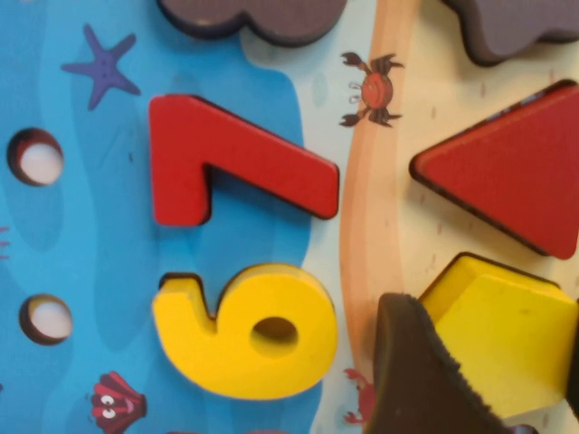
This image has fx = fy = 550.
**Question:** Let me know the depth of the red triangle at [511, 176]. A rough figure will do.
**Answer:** 4 in

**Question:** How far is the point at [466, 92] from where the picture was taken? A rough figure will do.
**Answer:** 5 in

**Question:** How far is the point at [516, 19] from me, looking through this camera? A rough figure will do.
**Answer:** 4 in

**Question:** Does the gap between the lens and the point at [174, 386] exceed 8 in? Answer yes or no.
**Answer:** No

